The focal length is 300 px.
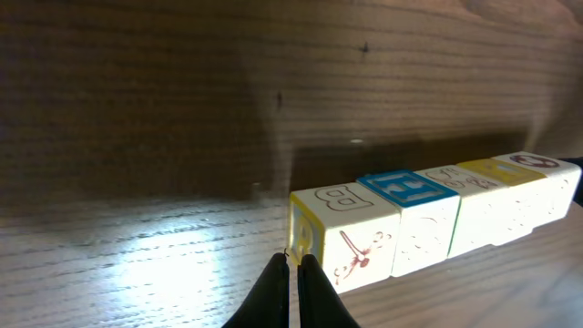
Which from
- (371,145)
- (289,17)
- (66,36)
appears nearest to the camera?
(66,36)

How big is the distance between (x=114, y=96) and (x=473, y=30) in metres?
0.147

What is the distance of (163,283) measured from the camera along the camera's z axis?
108 millimetres

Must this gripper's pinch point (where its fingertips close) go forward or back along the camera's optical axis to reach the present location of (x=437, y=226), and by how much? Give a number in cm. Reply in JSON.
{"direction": "forward", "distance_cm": 1.8}

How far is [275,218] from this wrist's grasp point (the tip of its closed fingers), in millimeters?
28

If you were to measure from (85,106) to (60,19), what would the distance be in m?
0.022

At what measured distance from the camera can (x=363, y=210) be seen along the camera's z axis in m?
0.103

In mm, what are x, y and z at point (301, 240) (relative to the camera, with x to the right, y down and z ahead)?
(3, 28, 109)

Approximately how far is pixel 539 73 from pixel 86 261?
23.0 centimetres

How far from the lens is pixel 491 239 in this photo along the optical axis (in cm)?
13.3

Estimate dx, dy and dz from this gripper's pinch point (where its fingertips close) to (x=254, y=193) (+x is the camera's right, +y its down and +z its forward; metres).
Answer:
(-0.014, -0.023, 0.017)

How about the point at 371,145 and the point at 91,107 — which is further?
the point at 371,145

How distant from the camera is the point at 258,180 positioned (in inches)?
4.36

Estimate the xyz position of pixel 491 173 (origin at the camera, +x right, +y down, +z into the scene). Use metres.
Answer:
(0.094, 0.004, 0.139)

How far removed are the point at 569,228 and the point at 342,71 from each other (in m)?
0.263

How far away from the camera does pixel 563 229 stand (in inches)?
9.38

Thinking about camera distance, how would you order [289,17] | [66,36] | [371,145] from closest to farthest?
[66,36] → [289,17] → [371,145]

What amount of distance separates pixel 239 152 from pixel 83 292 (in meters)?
0.069

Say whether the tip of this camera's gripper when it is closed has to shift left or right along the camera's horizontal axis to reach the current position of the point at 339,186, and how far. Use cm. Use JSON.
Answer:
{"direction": "right", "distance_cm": 2.0}

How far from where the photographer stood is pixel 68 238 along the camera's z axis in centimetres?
9.0

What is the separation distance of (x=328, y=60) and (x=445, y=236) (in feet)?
0.271

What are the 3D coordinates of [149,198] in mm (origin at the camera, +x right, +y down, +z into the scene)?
(-47, 11, 96)

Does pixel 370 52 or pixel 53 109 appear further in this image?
pixel 370 52

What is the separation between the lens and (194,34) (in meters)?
0.087

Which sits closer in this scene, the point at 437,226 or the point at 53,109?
the point at 53,109

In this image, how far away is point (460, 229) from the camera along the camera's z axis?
0.120 meters

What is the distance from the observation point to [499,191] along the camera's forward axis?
0.123m
